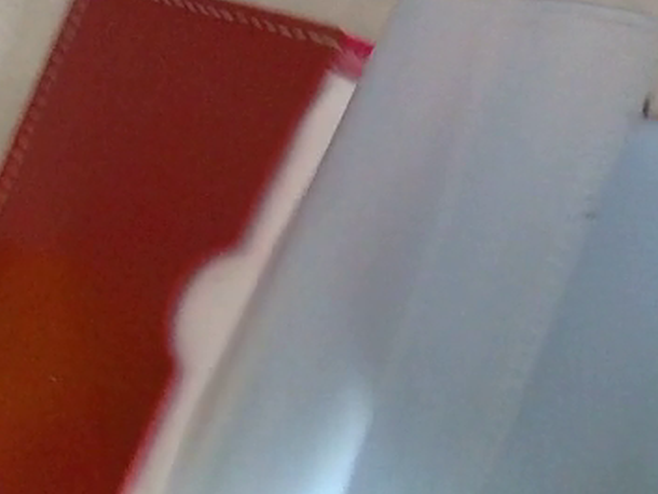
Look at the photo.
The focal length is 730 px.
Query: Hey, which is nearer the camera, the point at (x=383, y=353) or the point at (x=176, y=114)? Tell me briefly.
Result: I'd say the point at (x=383, y=353).
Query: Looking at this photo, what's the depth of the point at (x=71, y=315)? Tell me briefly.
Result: Close to 12.9 centimeters.
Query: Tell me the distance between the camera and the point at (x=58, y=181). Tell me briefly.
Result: Somewhere near 13.8 centimeters.
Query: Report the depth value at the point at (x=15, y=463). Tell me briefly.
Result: Estimated at 12.4 centimeters.
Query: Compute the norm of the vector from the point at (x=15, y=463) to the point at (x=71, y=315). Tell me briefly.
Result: roughly 2.9 centimeters
